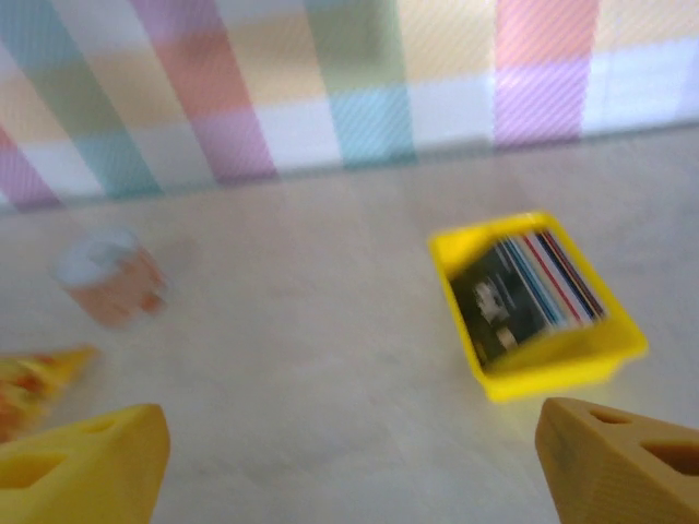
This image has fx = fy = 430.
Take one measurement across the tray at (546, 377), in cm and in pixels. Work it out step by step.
True span: about 12.8 cm
Opposite edges: (511, 216), (569, 386)
Span in the image = sqrt((569 - 511)^2 + (386 - 216)^2) = 180 px
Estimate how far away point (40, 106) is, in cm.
53.0
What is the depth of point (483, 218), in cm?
38.9
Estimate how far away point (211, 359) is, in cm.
34.0
